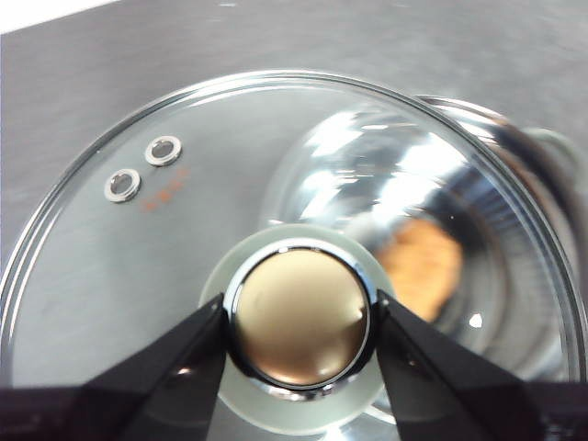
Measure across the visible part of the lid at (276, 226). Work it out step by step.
Physical size ≈ 20.8 cm
Endpoints: (26, 230), (546, 223)
Size in the image = √((546 − 26)² + (230 − 223)²) = 520 px
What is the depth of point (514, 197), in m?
0.175
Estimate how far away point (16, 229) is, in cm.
41.6
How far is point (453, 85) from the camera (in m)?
0.515
